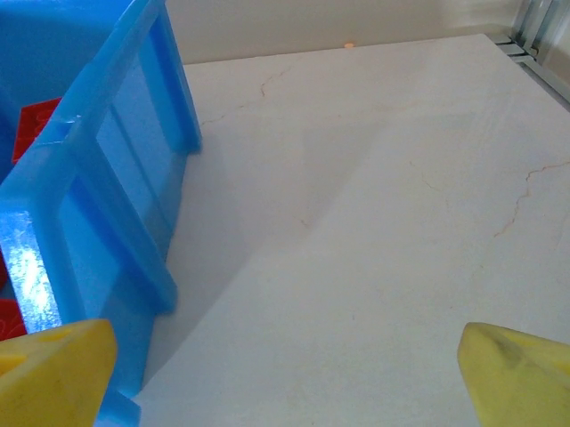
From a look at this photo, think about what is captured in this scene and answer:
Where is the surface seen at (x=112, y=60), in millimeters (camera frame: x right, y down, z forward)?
(-70, -63, 141)

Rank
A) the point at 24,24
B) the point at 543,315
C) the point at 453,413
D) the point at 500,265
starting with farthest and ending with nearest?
1. the point at 24,24
2. the point at 500,265
3. the point at 543,315
4. the point at 453,413

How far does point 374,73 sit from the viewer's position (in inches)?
13.36

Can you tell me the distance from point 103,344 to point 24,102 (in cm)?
24.8

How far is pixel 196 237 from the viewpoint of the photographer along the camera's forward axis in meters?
0.22

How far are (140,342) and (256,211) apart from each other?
104 mm

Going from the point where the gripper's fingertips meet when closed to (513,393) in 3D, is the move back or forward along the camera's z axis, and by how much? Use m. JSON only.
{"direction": "back", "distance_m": 0.020}

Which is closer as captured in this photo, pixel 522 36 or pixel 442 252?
pixel 442 252

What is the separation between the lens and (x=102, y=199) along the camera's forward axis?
0.398 ft

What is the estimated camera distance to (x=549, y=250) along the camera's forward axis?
0.19 metres

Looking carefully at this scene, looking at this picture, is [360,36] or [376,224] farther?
[360,36]

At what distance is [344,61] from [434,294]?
0.27 m

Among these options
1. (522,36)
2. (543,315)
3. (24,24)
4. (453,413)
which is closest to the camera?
(453,413)

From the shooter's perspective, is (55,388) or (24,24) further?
(24,24)

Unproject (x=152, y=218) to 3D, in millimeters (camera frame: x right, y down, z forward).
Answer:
(-70, 3, 189)

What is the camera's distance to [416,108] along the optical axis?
0.965 ft

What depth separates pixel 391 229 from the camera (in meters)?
0.21

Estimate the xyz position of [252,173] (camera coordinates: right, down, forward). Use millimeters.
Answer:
(-22, -30, 256)

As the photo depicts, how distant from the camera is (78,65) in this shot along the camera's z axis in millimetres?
239

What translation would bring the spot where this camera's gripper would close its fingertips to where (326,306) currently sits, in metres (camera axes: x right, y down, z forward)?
(0.021, 0.015, 0.087)

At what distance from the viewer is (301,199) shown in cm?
23.4

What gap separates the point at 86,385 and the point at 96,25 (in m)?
0.23

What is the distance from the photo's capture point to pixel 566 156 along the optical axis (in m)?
0.24

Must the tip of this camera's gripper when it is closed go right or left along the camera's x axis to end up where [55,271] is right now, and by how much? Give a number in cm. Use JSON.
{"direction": "left", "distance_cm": 6.2}

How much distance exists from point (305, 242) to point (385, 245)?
4.7cm

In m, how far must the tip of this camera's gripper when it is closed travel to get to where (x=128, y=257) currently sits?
0.08

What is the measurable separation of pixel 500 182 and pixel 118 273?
0.23m
